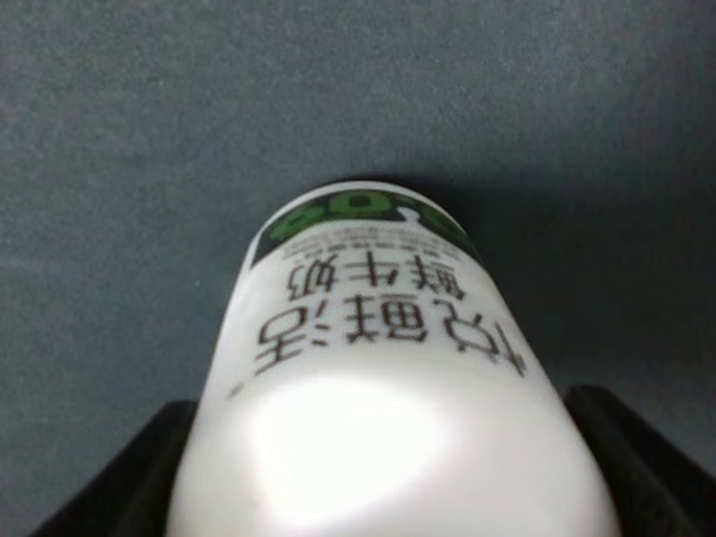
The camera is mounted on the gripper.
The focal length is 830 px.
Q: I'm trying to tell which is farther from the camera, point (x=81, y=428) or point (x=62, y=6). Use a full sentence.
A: Of the pair point (x=81, y=428) and point (x=62, y=6), the one farther out is point (x=81, y=428).
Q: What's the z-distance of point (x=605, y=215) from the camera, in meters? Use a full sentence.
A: The distance from the camera to point (x=605, y=215) is 0.189 meters.
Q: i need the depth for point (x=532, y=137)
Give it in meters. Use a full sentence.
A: Relative to the camera, point (x=532, y=137) sits at a depth of 0.182 meters.
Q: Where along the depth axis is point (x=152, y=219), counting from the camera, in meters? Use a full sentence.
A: The camera is separated from point (x=152, y=219) by 0.184 meters.
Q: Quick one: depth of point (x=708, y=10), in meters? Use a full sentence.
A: Point (x=708, y=10) has a depth from the camera of 0.174 meters.
